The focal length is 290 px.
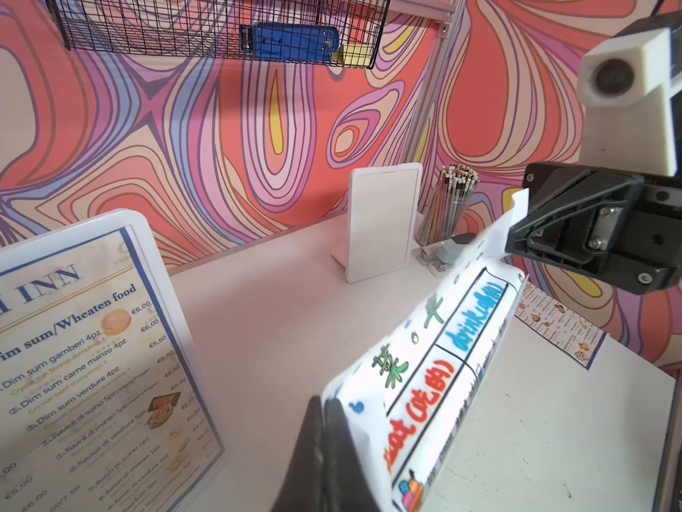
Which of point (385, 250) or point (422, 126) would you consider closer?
point (385, 250)

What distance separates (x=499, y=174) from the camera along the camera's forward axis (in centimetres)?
74.6

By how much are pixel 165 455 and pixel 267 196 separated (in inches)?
19.61

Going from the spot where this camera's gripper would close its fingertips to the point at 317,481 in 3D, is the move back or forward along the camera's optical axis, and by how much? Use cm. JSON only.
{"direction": "back", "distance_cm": 3.2}

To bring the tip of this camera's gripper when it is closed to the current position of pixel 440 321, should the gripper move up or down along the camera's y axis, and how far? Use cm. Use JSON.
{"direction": "up", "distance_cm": 1.8}

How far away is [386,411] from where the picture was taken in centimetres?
11.0

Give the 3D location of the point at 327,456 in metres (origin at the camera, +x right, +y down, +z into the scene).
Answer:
(-0.004, 0.045, 0.070)

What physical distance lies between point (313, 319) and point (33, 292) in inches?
15.82

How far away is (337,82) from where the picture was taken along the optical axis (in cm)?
62.0

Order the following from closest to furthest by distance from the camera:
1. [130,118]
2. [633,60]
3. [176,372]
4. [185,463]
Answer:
[633,60]
[176,372]
[185,463]
[130,118]

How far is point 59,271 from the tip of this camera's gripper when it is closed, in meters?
0.188

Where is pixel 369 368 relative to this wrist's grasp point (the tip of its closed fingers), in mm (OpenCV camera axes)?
(18, -7, 20)

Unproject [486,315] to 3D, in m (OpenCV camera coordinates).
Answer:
(0.077, 0.030, 0.161)

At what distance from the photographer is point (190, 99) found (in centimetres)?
45.3

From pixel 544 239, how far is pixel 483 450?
34.1 cm

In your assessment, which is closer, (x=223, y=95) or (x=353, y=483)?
(x=353, y=483)

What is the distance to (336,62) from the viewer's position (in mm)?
398

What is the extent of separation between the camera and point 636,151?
8.05 inches

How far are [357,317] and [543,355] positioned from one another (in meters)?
0.353

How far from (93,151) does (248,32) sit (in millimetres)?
292

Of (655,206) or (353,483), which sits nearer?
(353,483)

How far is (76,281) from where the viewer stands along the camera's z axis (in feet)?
0.570

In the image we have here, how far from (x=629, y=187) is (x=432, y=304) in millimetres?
153

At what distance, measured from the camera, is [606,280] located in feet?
0.712

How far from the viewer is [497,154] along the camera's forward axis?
733 mm

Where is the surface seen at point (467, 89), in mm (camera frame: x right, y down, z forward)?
(315, -391, 740)

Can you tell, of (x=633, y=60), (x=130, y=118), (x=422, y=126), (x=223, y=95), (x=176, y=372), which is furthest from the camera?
(x=422, y=126)
